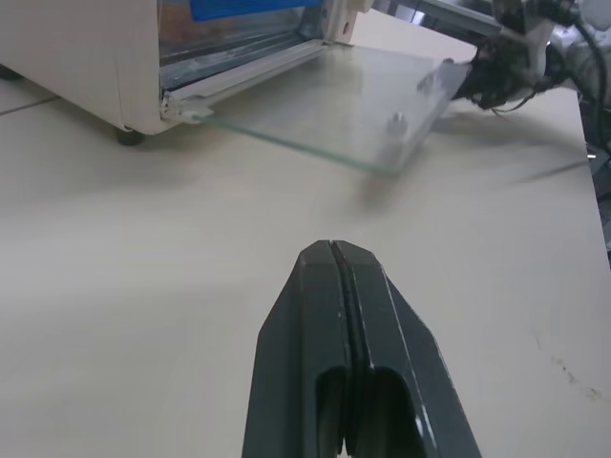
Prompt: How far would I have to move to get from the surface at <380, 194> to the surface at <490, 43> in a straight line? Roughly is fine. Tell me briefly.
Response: About 9 in apart.

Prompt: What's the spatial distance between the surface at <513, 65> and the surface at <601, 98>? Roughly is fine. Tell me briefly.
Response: They're about 4 in apart.

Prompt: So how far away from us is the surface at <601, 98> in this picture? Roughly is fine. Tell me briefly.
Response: Around 14 in.

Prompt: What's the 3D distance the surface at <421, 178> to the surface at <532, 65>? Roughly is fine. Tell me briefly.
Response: 7 in or so.

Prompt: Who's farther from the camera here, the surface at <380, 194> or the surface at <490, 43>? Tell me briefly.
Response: The surface at <490, 43>, it's more distant.

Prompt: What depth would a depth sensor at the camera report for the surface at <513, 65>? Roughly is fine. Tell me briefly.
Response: Looks like 14 in.

